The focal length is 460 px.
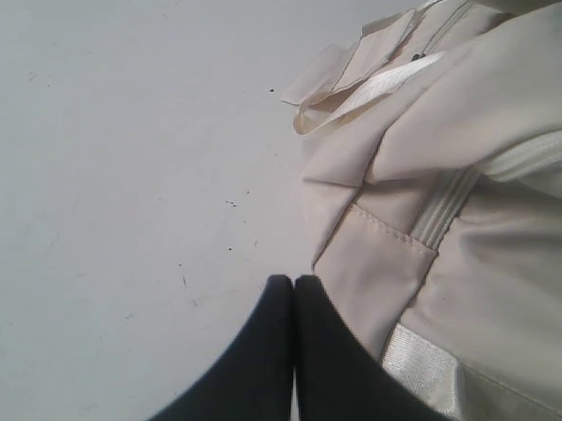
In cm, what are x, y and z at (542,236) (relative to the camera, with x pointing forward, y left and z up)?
(19.5, -10.9, -1.1)

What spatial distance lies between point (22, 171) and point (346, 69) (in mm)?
278

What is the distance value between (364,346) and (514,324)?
68 mm

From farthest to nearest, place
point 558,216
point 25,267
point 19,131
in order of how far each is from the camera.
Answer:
point 19,131 → point 25,267 → point 558,216

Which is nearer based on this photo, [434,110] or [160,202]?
[434,110]

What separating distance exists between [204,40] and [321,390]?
0.49 metres

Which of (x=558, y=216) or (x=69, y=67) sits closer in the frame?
(x=558, y=216)

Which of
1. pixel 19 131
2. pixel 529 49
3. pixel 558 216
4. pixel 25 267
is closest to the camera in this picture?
pixel 529 49

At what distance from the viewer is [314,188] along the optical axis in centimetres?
25.7

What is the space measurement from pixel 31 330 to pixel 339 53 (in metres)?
0.36

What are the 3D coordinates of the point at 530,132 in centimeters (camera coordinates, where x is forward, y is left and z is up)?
(13.9, -7.5, 2.4)

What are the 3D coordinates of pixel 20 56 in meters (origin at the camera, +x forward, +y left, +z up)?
(0.471, 0.264, 0.156)

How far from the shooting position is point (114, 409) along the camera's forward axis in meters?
0.23

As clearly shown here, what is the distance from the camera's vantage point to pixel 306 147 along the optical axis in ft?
1.21

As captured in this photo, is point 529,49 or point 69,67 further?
point 69,67

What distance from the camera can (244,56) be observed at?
476 millimetres

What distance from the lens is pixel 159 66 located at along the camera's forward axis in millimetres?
461

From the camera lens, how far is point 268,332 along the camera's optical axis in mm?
88

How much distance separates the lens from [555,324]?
0.641 ft

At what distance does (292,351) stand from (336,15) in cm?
52.2

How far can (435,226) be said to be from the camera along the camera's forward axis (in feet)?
0.73

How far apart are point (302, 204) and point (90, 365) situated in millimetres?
162

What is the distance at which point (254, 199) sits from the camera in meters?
0.33
